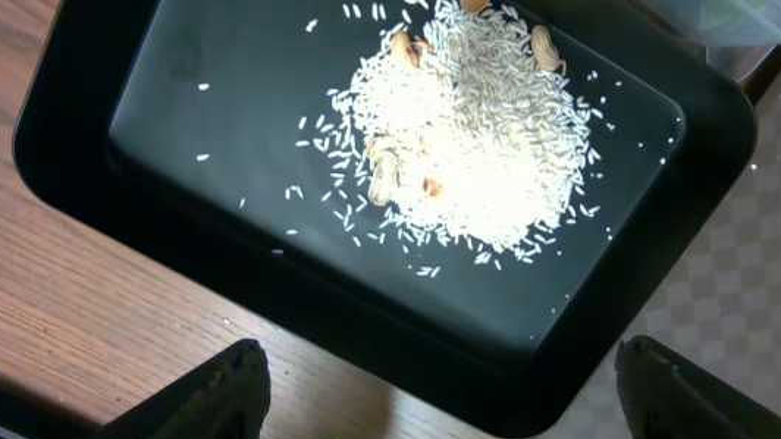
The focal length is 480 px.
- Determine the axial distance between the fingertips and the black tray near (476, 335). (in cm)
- Roughly 12.5 cm.
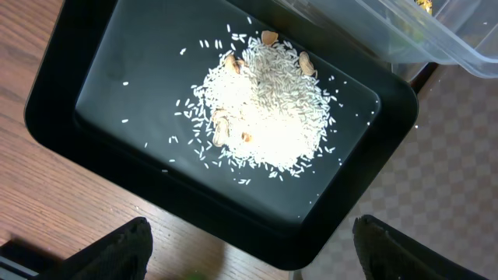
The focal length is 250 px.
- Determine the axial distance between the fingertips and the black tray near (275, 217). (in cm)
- Roughly 12.5 cm.
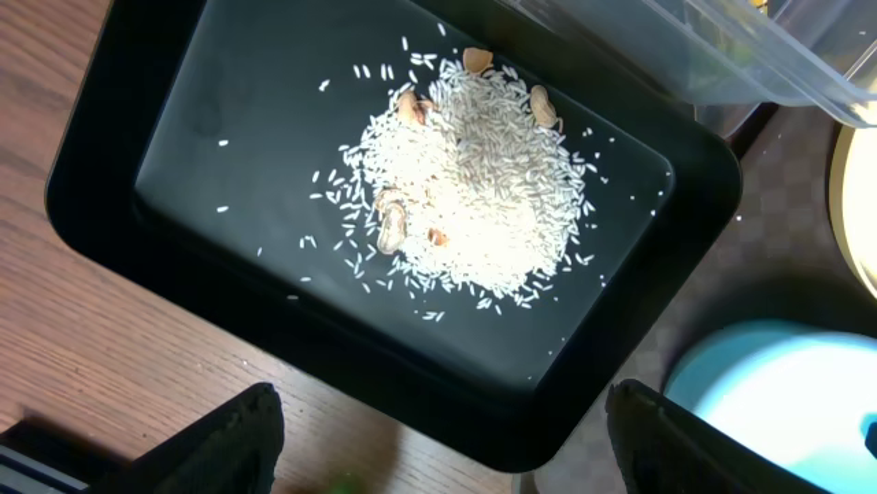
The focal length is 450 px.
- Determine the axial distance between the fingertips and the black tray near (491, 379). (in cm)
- Roughly 12.5 cm.
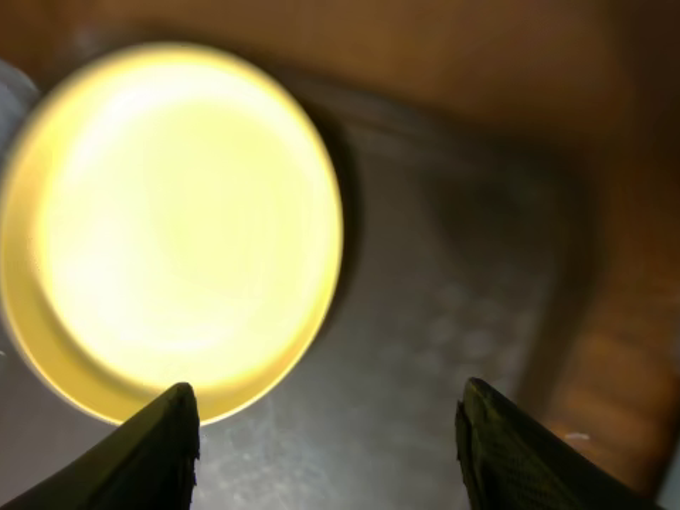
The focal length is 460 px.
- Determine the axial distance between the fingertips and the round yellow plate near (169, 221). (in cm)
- Roughly 15.7 cm.
